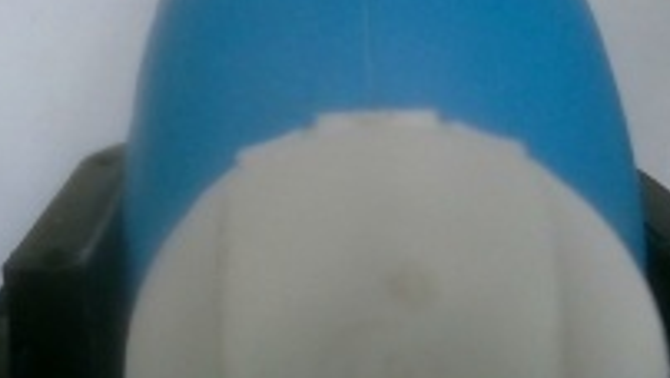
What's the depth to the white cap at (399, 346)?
Around 57 millimeters

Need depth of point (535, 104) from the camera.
Around 70 millimeters

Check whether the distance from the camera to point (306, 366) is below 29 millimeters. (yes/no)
No

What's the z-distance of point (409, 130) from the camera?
Around 65 millimeters

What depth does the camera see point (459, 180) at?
Around 63 millimeters

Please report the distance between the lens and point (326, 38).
Around 70 millimeters

